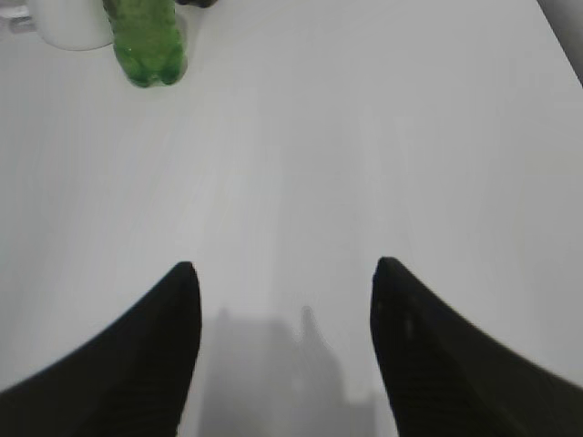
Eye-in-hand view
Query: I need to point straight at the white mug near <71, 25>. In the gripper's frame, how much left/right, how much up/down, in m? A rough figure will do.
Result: left by 0.18 meters; up by 0.05 meters
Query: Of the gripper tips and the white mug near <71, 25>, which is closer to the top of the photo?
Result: the white mug near <71, 25>
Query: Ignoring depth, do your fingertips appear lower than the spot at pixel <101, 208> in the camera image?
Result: yes
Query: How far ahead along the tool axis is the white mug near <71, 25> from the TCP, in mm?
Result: 324 millimeters
